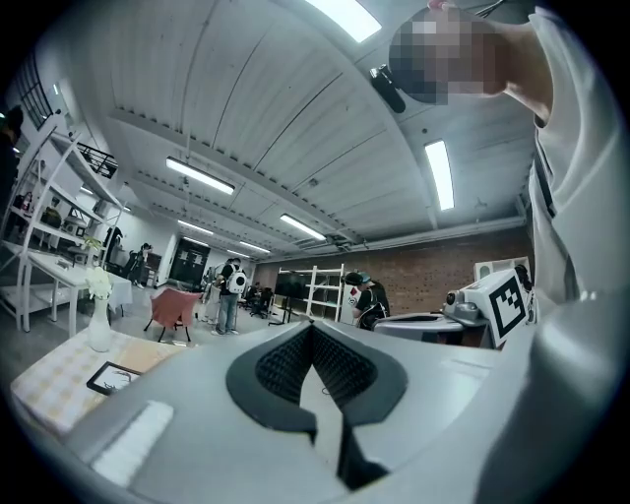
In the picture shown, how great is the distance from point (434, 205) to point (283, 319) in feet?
16.21

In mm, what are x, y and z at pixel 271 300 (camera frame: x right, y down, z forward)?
(-1454, 1921, 5179)

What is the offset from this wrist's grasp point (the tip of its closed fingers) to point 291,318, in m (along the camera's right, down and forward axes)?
(-0.652, 2.319, 4.616)

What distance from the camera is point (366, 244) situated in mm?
3584

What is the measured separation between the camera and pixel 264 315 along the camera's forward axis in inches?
205.23

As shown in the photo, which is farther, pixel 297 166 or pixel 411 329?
pixel 297 166

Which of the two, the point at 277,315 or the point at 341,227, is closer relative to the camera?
the point at 341,227

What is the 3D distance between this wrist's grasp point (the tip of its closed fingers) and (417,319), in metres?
0.17

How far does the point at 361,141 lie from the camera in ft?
4.99

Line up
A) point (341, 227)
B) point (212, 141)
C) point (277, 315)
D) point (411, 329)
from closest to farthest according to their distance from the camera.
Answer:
1. point (411, 329)
2. point (212, 141)
3. point (341, 227)
4. point (277, 315)

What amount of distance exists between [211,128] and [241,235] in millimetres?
4258

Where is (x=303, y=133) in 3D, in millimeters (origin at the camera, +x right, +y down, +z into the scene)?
(-88, -1404, 1548)

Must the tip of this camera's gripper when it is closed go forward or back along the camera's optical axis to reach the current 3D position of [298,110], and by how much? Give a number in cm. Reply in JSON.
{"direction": "forward", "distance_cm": 116.1}

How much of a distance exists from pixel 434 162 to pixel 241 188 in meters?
3.17

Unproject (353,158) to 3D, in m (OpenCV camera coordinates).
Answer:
(0.582, -1.214, 1.797)

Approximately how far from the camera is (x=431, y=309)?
2.44 meters

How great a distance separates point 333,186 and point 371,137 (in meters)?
1.05

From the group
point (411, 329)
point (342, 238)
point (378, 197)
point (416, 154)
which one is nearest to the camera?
point (411, 329)

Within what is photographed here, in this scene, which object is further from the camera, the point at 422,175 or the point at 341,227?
the point at 341,227

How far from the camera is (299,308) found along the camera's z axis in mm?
4632

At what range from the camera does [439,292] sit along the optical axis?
7.980 feet

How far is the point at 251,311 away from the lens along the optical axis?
514.2 cm

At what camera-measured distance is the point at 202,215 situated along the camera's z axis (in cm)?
414.1

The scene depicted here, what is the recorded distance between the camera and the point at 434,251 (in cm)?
273.9

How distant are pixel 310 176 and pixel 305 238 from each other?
2.80 m

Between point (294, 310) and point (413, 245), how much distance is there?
4.01m

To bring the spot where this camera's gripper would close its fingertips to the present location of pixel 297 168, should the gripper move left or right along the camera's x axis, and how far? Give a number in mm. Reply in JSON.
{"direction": "left", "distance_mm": 211}
